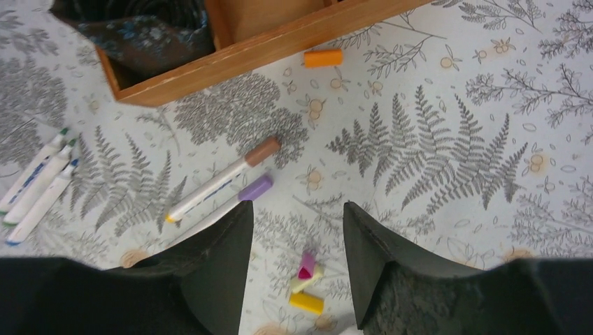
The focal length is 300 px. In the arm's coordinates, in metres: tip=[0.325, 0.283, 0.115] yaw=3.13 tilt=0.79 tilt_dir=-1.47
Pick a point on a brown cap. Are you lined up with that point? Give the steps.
Brown cap: at (268, 146)
Where the gripper would land if it went straight down: (313, 179)
Offset right in the picture ≈ -0.037 m
Offset up in the picture ≈ 0.028 m
Picture right, in the arm's axes = (cos(yaw), sin(yaw)) = (cos(3.13), sin(3.13)) = (-1.000, 0.012)
Picture up, in the arm's axes = (-sin(yaw), cos(yaw)) = (-0.012, -1.000)
Move = offset right × picture right + offset up × picture up = -0.037 × (-1.000, 0.012) + 0.028 × (-0.012, -1.000) = (0.037, -0.028) m
Target = tip + move = (0.325, 0.283) + (0.037, -0.028) = (0.362, 0.255) m
Distance to move = √(0.037² + (-0.028)²) = 0.046 m
Lined up (within 0.02 m)? 0.046 ≥ 0.02, so no
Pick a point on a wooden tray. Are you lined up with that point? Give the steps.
Wooden tray: at (252, 45)
Where the gripper would land if it went straight down: (313, 179)
Offset right in the picture ≈ -0.040 m
Offset up in the picture ≈ 0.098 m
Picture right, in the arm's axes = (cos(yaw), sin(yaw)) = (cos(3.13), sin(3.13)) = (-1.000, 0.012)
Picture up, in the arm's axes = (-sin(yaw), cos(yaw)) = (-0.012, -1.000)
Move = offset right × picture right + offset up × picture up = -0.040 × (-1.000, 0.012) + 0.098 × (-0.012, -1.000) = (0.039, -0.098) m
Target = tip + move = (0.325, 0.283) + (0.039, -0.098) = (0.364, 0.185) m
Distance to move = √(0.039² + (-0.098)²) = 0.105 m
Lined up (within 0.02 m)? 0.105 ≥ 0.02, so no
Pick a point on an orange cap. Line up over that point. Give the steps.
Orange cap: at (328, 57)
Where the gripper would land if it went straight down: (313, 179)
Offset right in the picture ≈ 0.012 m
Offset up in the picture ≈ 0.098 m
Picture right, in the arm's axes = (cos(yaw), sin(yaw)) = (cos(3.13), sin(3.13)) = (-1.000, 0.012)
Picture up, in the arm's axes = (-sin(yaw), cos(yaw)) = (-0.012, -1.000)
Move = offset right × picture right + offset up × picture up = 0.012 × (-1.000, 0.012) + 0.098 × (-0.012, -1.000) = (-0.013, -0.098) m
Target = tip + move = (0.325, 0.283) + (-0.013, -0.098) = (0.312, 0.185) m
Distance to move = √((-0.013)² + (-0.098)²) = 0.099 m
Already lined up (within 0.02 m)? 0.099 ≥ 0.02, so no
